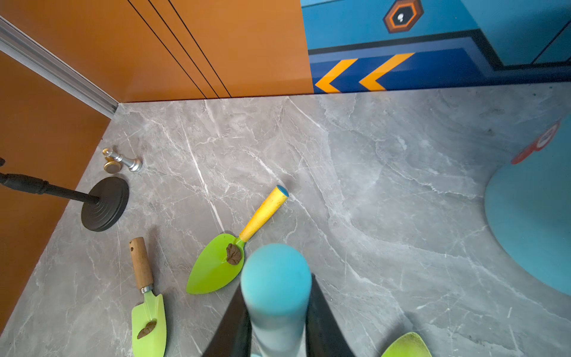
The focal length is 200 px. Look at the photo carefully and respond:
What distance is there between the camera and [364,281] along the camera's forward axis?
0.877 feet

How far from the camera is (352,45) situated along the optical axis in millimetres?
320

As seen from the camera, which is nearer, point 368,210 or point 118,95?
point 368,210

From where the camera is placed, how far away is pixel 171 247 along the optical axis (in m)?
0.37

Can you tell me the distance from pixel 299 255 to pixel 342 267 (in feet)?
0.77

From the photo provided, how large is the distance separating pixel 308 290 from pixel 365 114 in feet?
1.13

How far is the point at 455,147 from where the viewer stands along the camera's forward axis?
0.966ft

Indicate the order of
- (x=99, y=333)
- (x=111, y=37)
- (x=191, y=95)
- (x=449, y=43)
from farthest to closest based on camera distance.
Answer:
(x=191, y=95), (x=111, y=37), (x=99, y=333), (x=449, y=43)

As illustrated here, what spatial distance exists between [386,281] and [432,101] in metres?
0.28

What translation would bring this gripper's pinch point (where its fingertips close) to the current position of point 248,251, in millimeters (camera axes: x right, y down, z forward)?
(-50, 67, 230)

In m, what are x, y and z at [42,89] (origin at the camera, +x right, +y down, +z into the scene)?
(-0.570, -0.191, 0.480)

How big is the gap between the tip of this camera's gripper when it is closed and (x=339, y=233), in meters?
0.22

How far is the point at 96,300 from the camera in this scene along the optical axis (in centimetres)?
37.2

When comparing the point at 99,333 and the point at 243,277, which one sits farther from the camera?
the point at 99,333

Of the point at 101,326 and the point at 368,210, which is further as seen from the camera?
the point at 101,326

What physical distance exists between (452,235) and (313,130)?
9.71 inches

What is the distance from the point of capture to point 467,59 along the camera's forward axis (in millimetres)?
304

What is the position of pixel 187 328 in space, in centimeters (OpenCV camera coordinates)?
(-14.2, 22.2, 30.9)

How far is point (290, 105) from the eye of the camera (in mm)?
406

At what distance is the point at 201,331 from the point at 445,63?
0.54 meters

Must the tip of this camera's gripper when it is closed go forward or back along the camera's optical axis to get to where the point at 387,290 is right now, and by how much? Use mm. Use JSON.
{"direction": "forward", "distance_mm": 162}

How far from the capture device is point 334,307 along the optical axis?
0.874 feet

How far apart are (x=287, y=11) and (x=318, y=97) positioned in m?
0.14

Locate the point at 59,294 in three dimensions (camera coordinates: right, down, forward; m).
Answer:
(-0.439, 0.226, 0.400)

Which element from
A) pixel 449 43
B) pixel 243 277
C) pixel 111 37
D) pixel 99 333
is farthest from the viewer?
pixel 111 37

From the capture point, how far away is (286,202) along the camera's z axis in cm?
33.7

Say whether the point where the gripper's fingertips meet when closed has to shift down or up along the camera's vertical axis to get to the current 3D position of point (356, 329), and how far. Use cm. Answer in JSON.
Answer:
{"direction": "down", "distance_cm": 13.2}
